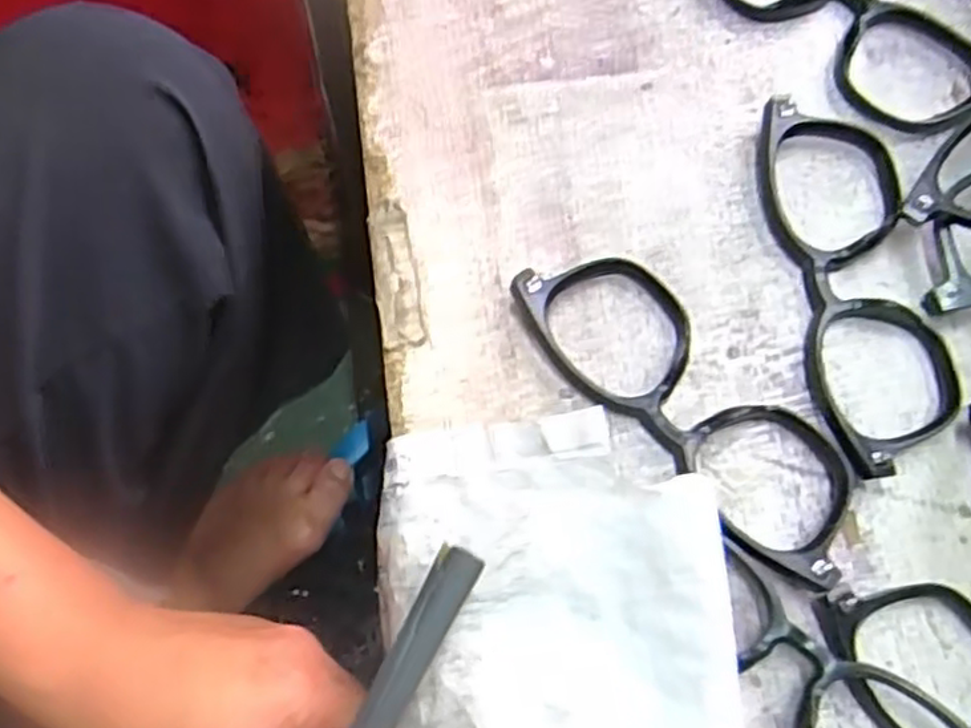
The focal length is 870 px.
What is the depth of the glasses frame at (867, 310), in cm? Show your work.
Endpoints: (780, 97), (893, 475)
Actual size ≈ 13.8 cm
Apparent size = sqrt((893 - 780)^2 + (475 - 97)^2) = 395 px
Distance = focal length * actual size / apparent size = 870 * 13.8 / 395 = 30.4 cm
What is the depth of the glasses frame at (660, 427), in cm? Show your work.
Endpoints: (515, 276), (839, 585)
Actual size ≈ 15.2 cm
Apparent size = sqrt((839 - 515)^2 + (585 - 276)^2) = 448 px
Distance = focal length * actual size / apparent size = 870 * 15.2 / 448 = 29.5 cm
